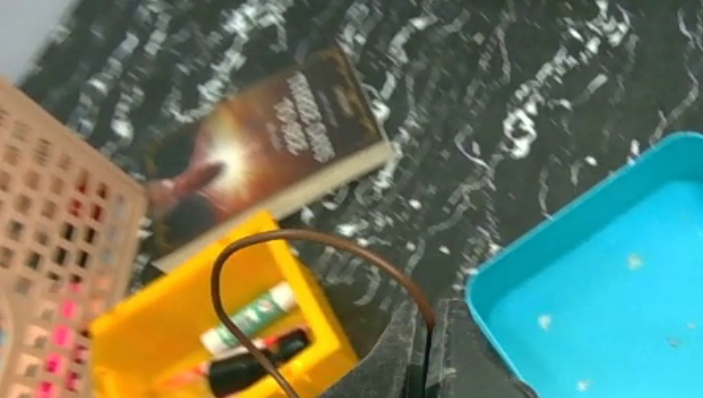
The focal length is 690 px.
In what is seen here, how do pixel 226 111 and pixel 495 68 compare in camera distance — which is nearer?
pixel 495 68

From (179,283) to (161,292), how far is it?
1.3 cm

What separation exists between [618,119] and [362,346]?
25.3 centimetres

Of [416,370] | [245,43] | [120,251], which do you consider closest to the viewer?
[416,370]

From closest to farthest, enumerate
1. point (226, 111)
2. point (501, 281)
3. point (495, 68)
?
point (501, 281) < point (495, 68) < point (226, 111)

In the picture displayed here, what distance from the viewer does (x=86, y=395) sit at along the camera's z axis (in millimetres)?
543

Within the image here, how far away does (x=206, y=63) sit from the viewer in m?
0.70

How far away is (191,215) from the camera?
0.59 metres

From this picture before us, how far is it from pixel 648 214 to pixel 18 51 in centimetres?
70.4

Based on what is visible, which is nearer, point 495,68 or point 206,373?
point 206,373

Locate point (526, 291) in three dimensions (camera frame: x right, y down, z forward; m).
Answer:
(0.119, 0.063, 0.451)

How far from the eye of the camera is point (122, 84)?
73.8 centimetres

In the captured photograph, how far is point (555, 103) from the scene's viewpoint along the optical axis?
20.60 inches

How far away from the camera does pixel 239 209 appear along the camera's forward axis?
1.871 feet

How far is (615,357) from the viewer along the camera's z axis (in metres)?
0.41

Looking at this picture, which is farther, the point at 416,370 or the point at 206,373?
the point at 206,373

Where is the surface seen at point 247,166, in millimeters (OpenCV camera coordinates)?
(-84, -26, 596)

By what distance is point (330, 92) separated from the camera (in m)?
0.61

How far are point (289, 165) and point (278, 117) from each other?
0.06 meters

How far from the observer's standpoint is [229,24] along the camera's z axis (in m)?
0.72

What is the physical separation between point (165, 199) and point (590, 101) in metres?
0.36

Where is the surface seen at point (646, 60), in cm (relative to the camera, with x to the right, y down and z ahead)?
(23.0, -10.8, 50.9)

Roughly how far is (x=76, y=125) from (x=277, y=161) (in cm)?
25.6
